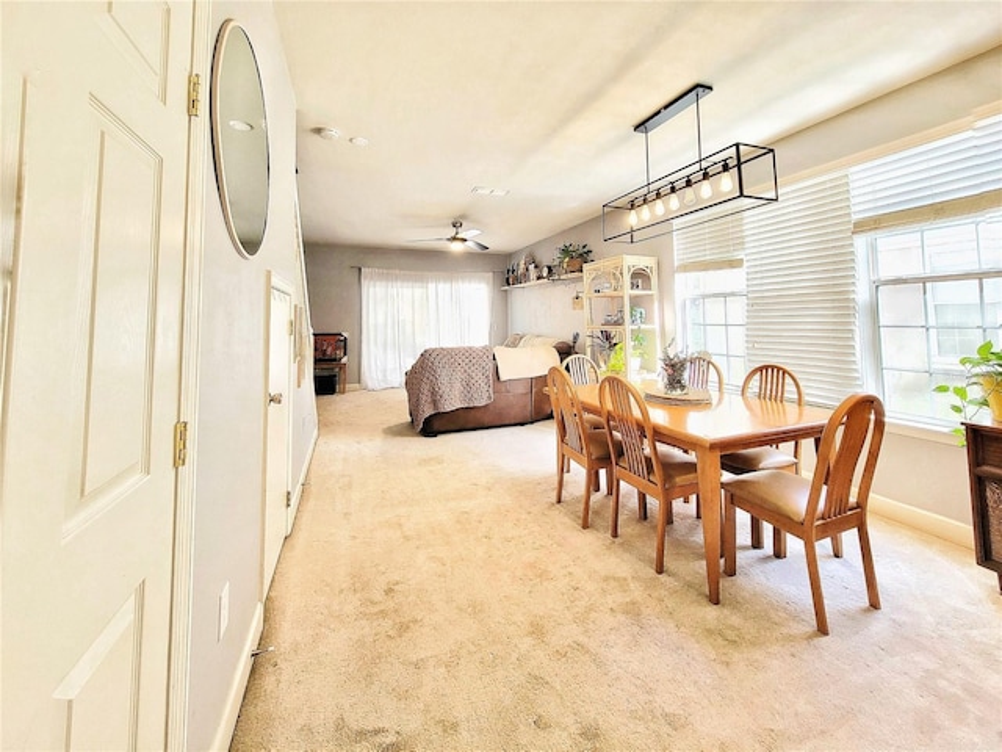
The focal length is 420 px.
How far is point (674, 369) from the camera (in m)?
2.69
